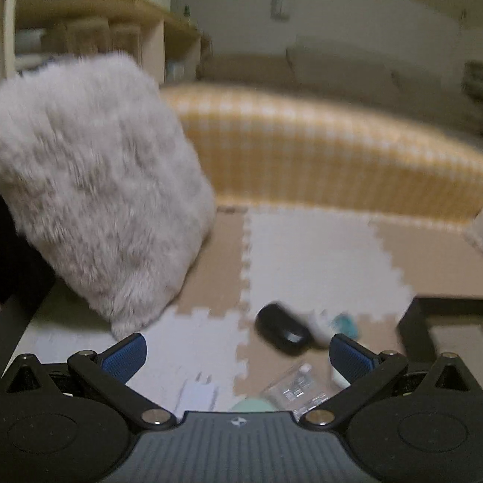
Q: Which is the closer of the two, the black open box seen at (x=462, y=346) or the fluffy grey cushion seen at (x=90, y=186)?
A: fluffy grey cushion
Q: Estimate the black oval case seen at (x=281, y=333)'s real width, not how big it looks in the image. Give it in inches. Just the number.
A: 1.8
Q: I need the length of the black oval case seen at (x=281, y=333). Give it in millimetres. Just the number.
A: 77
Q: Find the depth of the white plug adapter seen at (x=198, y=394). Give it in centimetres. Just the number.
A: 27.2
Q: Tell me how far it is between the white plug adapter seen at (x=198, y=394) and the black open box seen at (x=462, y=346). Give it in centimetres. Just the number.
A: 40.0
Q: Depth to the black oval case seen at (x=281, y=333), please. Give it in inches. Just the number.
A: 13.0
